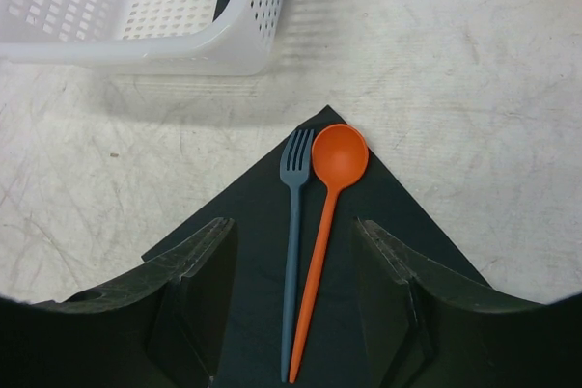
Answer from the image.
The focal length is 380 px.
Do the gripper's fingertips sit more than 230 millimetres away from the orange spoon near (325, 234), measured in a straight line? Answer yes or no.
no

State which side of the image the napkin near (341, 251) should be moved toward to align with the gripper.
left

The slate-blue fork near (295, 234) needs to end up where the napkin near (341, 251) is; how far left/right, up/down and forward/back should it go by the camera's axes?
right by 31 millimetres, down by 11 millimetres and back by 8 millimetres

